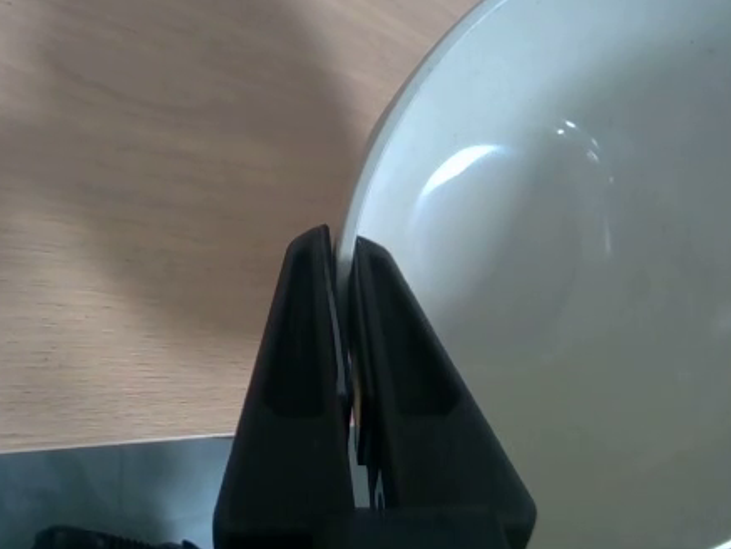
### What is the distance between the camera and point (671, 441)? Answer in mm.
approx. 172 mm

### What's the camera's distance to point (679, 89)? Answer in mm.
approx. 166 mm

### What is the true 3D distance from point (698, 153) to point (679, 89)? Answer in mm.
approx. 21 mm

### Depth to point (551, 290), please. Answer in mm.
approx. 187 mm

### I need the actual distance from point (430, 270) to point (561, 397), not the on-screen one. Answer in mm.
approx. 58 mm

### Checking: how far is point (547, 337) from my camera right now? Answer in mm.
approx. 187 mm

